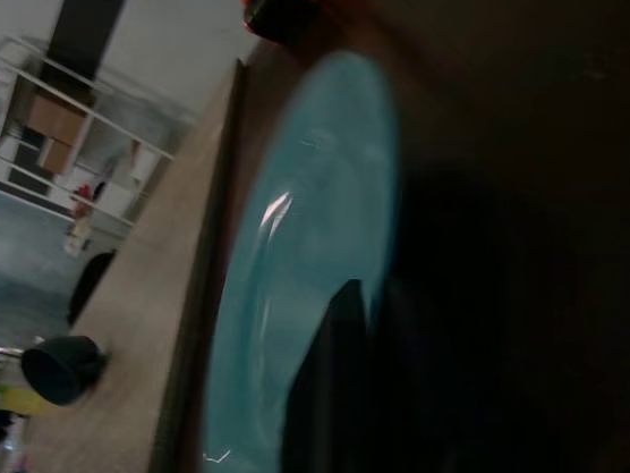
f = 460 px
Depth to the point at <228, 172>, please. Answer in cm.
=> Estimated at 50.4 cm.
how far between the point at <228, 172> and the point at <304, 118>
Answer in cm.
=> It comes to 27.4 cm.
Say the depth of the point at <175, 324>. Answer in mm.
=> Its depth is about 368 mm.
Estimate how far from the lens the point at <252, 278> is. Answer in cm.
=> 25.8 cm or so.
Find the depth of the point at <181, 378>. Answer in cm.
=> It's 33.4 cm away.
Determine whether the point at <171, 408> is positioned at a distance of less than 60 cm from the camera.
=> yes
